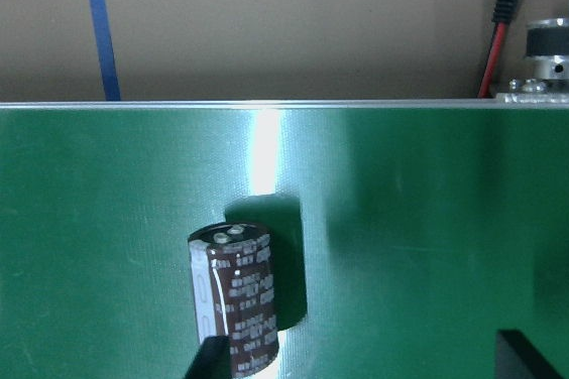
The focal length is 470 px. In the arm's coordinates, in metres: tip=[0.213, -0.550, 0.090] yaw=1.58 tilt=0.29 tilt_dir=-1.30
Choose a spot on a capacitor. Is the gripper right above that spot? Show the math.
Capacitor: pixel (229, 253)
Going straight down, the gripper lands at: (372, 316)
Gap right in the image ≈ -0.045 m
Gap up in the image ≈ 0.031 m
Image right, in the arm's axes = (cos(yaw), sin(yaw)) = (cos(1.58), sin(1.58)) = (-0.009, 1.000)
Image up, in the arm's axes = (-sin(yaw), cos(yaw)) = (-1.000, -0.009)
Move = gap right × image right + gap up × image up = -0.045 × (-0.009, 1.000) + 0.031 × (-1.000, -0.009) = (-0.031, -0.045) m
New position = tip + move = (0.213, -0.550) + (-0.031, -0.045) = (0.182, -0.595) m
Distance to move = √((-0.031)² + (-0.045)²) = 0.055 m
Lined up (within 0.02 m)? 0.055 ≥ 0.02, so no
